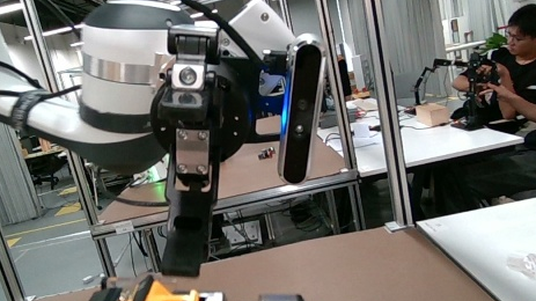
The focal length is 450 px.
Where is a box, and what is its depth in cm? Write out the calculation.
Pixel: (431, 114)
Opposite edges: (416, 114), (448, 114)
Size in the image = 448 - 416 = 32 px
True size ≈ 17.4 cm
Depth = focal length × true size / size in the image = 450 × 17.4 / 32 = 244.7 cm
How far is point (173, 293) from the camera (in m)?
0.139
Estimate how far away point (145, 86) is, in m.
0.343
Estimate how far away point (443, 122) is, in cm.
247.1
